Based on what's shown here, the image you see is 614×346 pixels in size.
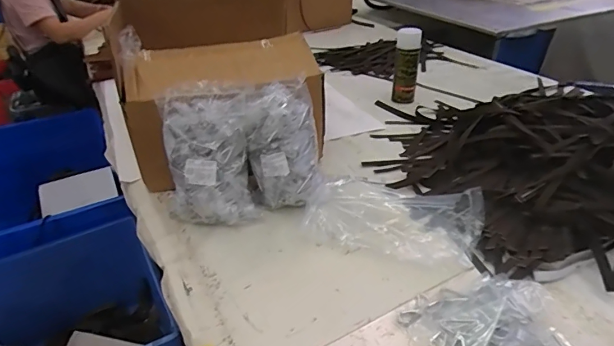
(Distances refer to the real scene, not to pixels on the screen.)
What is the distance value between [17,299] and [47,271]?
0.17 metres

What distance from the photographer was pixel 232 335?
0.55m

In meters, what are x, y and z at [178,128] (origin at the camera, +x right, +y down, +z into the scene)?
(-0.211, -0.073, 0.692)

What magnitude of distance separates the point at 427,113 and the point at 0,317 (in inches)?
61.24

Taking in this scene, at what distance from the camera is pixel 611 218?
647mm

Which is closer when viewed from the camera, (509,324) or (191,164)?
(509,324)

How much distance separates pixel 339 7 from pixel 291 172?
143.6 cm

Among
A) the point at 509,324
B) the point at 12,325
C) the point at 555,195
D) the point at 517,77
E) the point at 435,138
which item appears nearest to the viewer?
the point at 509,324

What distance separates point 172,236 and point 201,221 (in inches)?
2.10

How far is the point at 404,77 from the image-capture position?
1.15m

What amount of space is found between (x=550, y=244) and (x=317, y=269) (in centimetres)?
36.1

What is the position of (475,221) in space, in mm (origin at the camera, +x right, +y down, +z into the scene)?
(283, 81, 706)

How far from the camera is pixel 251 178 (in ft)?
2.77

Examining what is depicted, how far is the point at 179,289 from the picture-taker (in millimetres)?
618

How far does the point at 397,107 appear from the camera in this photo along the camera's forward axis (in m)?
1.16

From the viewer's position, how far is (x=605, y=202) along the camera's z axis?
66.1 centimetres

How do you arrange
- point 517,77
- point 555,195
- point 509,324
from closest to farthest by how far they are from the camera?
point 509,324, point 555,195, point 517,77

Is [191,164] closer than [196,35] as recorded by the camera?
Yes

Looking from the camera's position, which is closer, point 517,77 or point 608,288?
point 608,288

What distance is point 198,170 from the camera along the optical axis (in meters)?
0.69

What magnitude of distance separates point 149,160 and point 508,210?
65.3cm

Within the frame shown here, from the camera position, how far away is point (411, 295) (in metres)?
0.61

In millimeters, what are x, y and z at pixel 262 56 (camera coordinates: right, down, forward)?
(-91, -237, 854)
